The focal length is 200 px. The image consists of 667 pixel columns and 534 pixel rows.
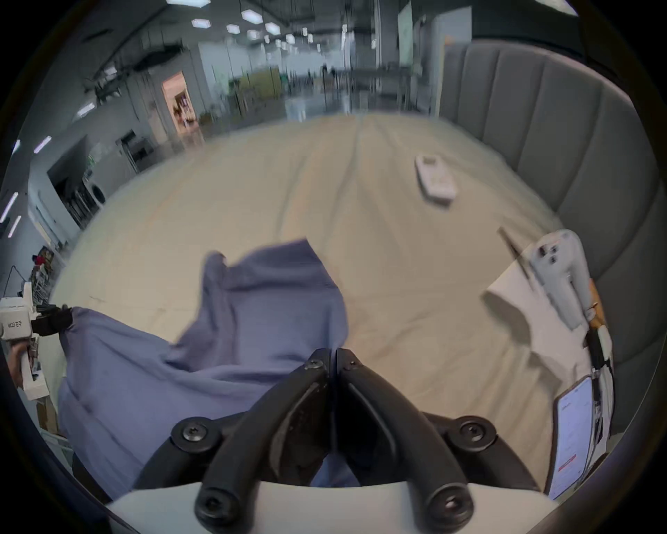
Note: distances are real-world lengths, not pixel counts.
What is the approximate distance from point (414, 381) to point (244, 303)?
0.17 meters

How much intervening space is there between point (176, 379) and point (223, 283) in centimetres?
10.9

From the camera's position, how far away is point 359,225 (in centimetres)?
23.2

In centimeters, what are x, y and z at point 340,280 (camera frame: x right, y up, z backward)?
(0.6, -1.3, -19.1)

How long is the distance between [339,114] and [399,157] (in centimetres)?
45.6

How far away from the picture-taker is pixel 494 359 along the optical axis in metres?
0.13

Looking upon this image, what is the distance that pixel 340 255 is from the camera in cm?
20.8

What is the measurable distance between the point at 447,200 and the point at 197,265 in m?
0.36

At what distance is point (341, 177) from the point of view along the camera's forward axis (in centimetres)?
29.8

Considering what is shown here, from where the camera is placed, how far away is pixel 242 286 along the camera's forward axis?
0.18 m

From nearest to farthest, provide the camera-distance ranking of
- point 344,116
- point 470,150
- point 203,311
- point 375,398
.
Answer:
point 375,398 < point 203,311 < point 470,150 < point 344,116

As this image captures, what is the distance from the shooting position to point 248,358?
0.14 meters

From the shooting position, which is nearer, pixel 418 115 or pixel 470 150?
pixel 470 150

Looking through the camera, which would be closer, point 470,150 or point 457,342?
point 457,342

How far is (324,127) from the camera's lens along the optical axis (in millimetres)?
482

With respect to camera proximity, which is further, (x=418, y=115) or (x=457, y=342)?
(x=418, y=115)

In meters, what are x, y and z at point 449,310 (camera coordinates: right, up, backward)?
(0.108, -0.041, -0.163)

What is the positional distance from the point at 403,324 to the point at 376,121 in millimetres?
612

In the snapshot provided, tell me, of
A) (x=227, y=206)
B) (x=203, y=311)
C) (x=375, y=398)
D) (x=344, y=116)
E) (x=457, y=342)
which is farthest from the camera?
(x=344, y=116)

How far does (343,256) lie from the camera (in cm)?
20.8

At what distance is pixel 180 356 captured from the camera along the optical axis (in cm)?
13.7

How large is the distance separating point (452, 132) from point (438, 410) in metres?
0.68

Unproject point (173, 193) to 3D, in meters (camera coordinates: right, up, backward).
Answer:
(-0.397, 0.184, -0.361)
